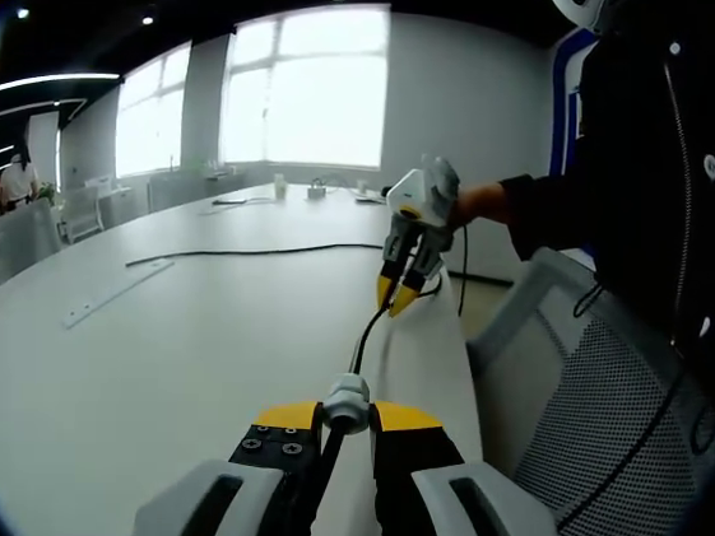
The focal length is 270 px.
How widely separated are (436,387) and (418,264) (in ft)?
0.50

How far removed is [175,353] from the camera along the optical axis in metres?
0.26

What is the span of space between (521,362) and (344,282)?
326 millimetres

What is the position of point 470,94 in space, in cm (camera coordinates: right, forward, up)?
(99.2, 183.1, 150.5)

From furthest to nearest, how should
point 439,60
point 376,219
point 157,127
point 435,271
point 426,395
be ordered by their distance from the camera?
point 157,127
point 439,60
point 376,219
point 435,271
point 426,395

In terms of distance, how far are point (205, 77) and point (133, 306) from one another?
10.743ft

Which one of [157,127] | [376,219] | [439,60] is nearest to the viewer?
[376,219]

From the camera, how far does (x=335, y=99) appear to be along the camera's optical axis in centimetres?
216.7

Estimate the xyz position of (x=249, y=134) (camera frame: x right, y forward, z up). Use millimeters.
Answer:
(-1120, 2435, 1431)

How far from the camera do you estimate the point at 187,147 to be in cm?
252.6

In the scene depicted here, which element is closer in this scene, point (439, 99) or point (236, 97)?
point (439, 99)

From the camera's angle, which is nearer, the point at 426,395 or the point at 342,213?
the point at 426,395

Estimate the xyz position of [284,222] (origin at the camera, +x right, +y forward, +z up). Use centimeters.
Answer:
(-23.9, 86.4, 15.4)

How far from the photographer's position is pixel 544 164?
186.4 centimetres

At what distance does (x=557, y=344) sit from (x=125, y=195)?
386.7 cm

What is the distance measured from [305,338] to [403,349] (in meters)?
0.12

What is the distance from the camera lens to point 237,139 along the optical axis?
2.47 metres

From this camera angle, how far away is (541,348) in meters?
0.23

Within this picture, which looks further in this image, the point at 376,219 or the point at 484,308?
the point at 484,308

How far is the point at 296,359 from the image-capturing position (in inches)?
11.34

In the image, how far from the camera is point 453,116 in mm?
1950

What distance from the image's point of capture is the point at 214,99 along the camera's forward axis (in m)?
2.28

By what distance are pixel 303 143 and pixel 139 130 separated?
9.148 feet
